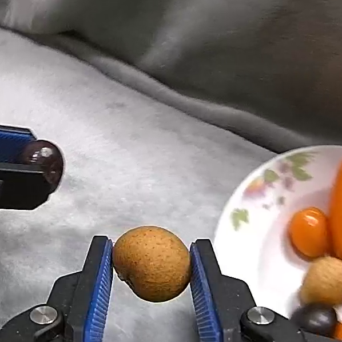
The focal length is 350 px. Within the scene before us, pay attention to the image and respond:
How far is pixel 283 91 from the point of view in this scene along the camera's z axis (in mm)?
229

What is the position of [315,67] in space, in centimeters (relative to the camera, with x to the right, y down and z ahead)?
(9.1, -6.3, 20.0)

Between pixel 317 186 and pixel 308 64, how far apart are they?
7.6cm

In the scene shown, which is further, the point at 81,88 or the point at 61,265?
the point at 81,88

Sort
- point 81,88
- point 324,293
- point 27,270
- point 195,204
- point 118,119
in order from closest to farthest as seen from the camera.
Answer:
point 324,293, point 27,270, point 195,204, point 118,119, point 81,88

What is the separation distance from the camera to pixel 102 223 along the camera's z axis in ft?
0.680

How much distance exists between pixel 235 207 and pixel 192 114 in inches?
4.85

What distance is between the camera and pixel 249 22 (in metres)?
0.204

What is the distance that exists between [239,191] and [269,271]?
0.154 feet

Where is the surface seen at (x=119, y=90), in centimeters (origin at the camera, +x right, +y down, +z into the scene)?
(-4.4, -7.0, 29.6)

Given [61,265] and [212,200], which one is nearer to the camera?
[61,265]

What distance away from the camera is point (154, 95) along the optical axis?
0.299 meters

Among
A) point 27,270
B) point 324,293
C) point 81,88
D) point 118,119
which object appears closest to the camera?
point 324,293

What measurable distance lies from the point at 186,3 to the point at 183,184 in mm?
131

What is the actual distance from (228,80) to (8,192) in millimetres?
184

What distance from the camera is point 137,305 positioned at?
175 millimetres

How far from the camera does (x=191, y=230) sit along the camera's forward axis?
0.206 m

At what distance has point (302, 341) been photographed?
7.1cm

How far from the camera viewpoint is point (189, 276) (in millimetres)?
114

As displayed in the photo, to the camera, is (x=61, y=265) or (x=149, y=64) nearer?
(x=61, y=265)

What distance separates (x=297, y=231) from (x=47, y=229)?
0.482 feet

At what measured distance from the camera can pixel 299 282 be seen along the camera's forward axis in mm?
182

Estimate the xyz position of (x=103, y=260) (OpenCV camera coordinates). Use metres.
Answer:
(-0.021, 0.028, 0.105)
